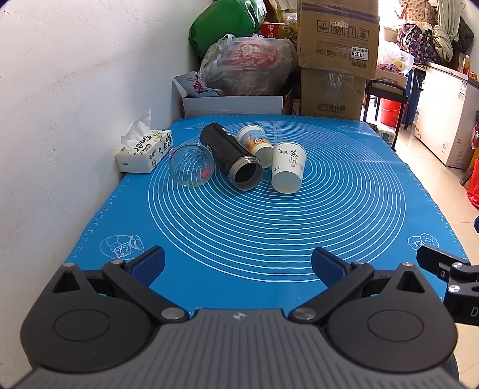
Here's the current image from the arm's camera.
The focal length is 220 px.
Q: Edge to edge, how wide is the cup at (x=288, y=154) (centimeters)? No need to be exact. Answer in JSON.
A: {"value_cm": 5}
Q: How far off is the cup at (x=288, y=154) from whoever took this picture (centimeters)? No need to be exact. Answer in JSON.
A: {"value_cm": 37}
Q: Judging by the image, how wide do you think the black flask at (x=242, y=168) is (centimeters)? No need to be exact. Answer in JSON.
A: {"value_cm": 6}
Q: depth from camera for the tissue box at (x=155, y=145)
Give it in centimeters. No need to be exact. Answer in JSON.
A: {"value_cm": 46}
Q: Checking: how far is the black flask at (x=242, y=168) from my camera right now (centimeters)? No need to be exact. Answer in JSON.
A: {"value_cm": 37}
